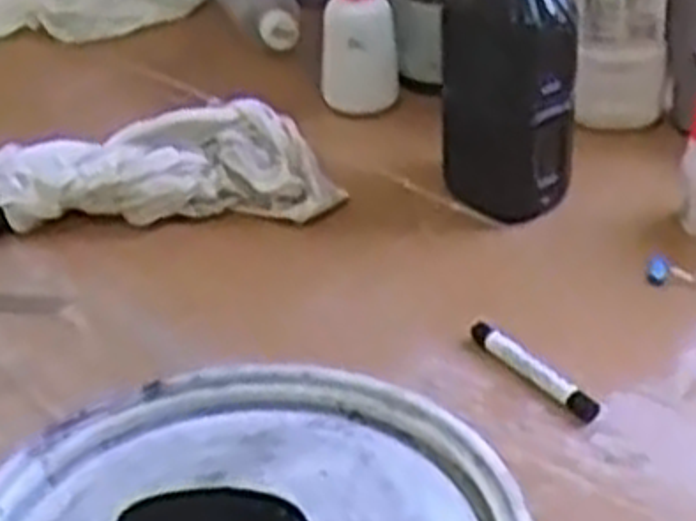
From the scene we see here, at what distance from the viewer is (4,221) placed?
1.02 meters

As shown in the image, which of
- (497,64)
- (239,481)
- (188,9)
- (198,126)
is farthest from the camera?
(188,9)

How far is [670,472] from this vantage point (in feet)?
2.65

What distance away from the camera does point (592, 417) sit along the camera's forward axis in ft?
2.74

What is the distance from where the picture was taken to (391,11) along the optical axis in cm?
114.4

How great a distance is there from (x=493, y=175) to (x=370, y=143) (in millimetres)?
156

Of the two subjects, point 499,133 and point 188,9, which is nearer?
point 499,133

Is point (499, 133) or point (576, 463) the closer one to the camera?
point (576, 463)

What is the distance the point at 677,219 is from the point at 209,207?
1.142 feet

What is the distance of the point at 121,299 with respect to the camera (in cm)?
99.2

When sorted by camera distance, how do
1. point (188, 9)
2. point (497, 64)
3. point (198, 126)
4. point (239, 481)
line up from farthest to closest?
point (188, 9) > point (198, 126) > point (497, 64) > point (239, 481)

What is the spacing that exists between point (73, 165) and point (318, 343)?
0.742ft

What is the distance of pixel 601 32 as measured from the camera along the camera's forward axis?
107.1 cm

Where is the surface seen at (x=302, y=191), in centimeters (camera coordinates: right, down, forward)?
(-3.3, -5.1, 102.5)

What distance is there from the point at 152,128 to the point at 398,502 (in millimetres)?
420

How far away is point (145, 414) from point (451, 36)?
0.35 metres

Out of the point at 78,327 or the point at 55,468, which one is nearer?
the point at 55,468

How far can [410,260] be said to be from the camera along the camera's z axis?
1.00m

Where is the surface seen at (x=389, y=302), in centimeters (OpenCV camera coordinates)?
(3.0, 3.1, 99.4)

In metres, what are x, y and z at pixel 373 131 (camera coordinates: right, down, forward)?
(0.021, -0.108, 1.148)

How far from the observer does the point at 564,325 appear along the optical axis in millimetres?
954

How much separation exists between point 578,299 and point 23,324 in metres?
0.39

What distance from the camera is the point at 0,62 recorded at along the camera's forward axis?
1.28 m
